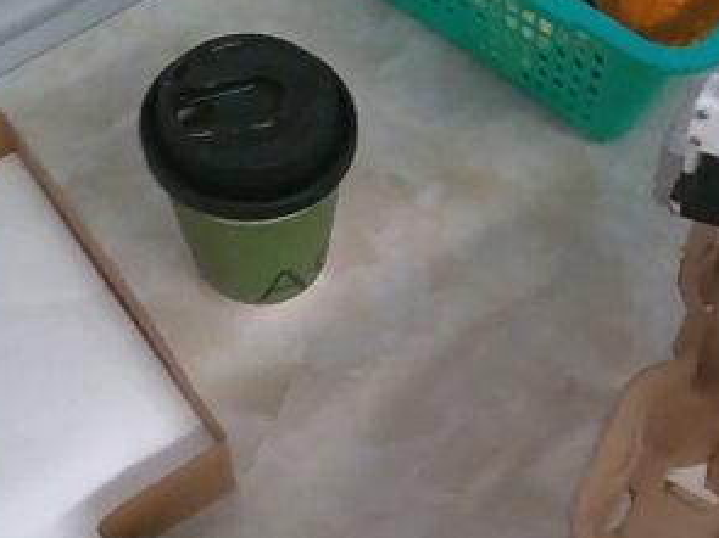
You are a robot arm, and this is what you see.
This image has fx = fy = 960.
Quick check: is the takeout coffee near (249, 166) narrow enough for fingers that open to 0.16 m? (Y/N)
Answer: Y
For the takeout coffee near (249, 166) to end up horizontally centred in the image, which way sideways does it need to move?
Answer: Right
